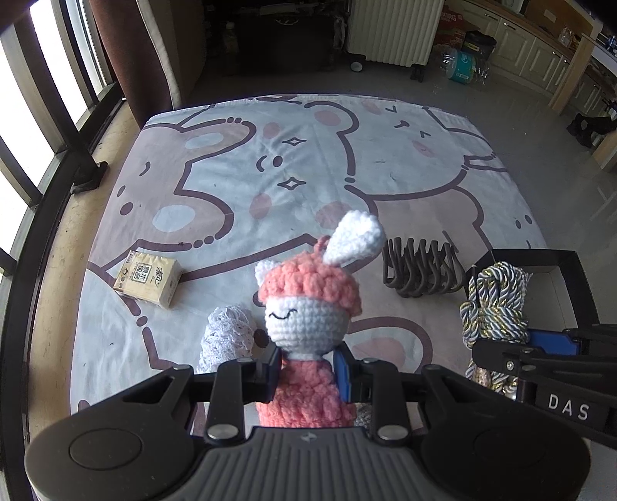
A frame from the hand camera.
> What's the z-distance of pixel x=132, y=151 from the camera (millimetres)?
Approximately 432 millimetres
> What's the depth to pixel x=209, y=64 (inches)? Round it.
Approximately 34 inches
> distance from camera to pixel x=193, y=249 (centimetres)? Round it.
Approximately 33 centimetres
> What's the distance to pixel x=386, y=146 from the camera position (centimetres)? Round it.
Approximately 43 centimetres
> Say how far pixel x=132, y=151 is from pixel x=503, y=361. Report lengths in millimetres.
Approximately 610 millimetres
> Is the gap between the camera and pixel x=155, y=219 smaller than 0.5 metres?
Yes
